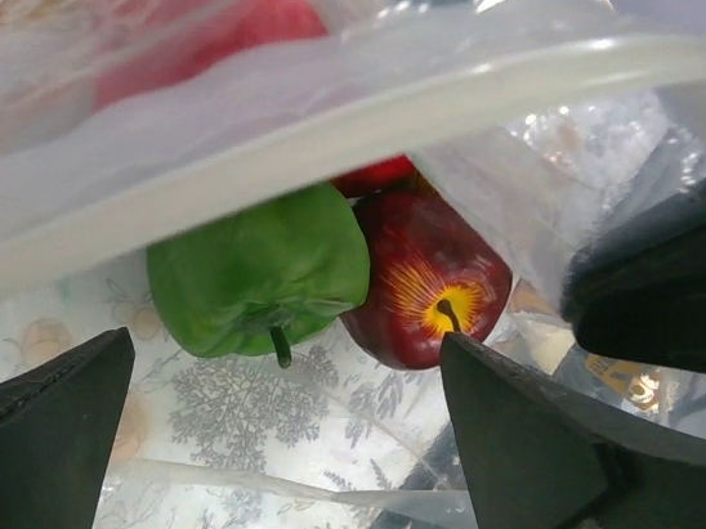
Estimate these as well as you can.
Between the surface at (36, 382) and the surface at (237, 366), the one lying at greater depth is the surface at (237, 366).
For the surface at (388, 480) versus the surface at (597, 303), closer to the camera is the surface at (597, 303).
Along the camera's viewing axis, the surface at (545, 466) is 0.091 m out.
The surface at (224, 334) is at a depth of 0.189 m.
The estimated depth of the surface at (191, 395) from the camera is 0.220 m.
